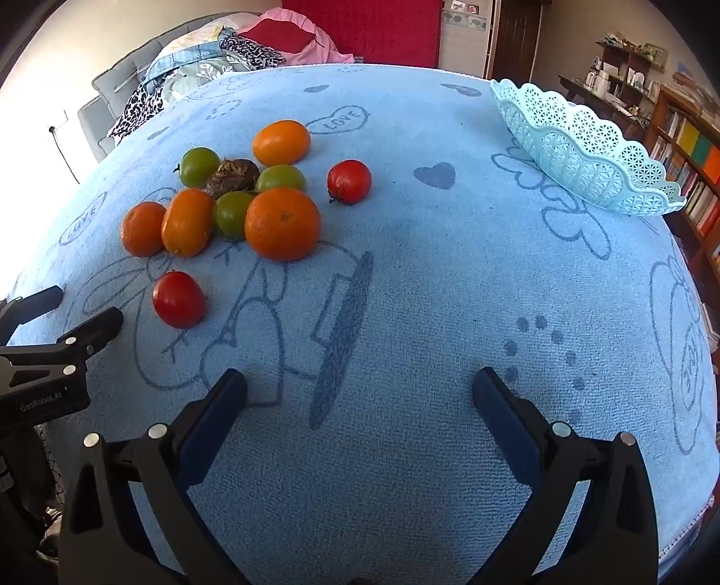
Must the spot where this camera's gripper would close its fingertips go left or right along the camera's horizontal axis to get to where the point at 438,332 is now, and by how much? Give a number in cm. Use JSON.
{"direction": "right", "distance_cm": 3.6}

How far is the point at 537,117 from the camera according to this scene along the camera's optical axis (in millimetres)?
212

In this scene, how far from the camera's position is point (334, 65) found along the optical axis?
404 mm

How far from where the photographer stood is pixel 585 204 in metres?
0.16

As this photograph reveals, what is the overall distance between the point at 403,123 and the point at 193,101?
15.05 inches

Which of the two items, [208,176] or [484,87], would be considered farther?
[484,87]

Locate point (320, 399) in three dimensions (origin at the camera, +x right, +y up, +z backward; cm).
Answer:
(-1.5, -4.3, -10.6)

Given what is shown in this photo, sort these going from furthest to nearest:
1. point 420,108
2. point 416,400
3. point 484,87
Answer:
point 484,87
point 420,108
point 416,400

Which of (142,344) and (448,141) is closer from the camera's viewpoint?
(142,344)

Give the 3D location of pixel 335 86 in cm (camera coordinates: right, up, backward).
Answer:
(-3.0, 28.8, -30.2)

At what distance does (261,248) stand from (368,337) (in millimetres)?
66

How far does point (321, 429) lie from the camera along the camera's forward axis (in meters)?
0.10

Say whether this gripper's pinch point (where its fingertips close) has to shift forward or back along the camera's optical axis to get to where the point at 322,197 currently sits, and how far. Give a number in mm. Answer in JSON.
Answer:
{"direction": "forward", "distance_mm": 39}

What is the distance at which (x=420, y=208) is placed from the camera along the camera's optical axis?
0.528 ft

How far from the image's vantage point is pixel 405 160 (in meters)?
0.19

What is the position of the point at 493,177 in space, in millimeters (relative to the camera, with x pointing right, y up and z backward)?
(105, 90, -180)

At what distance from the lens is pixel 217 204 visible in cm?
13.7

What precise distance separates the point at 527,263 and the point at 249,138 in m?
0.26

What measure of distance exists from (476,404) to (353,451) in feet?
0.17

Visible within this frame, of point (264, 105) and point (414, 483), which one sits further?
point (264, 105)

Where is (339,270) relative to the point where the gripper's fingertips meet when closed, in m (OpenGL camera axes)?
(-0.010, 0.049, -0.009)

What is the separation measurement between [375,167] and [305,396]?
0.16m

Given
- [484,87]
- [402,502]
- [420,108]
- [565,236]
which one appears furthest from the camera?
[484,87]

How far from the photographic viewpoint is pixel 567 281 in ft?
0.41

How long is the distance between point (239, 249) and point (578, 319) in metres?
0.20

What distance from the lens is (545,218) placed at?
0.505 ft

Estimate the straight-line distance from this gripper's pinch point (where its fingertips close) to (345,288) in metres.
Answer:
0.04
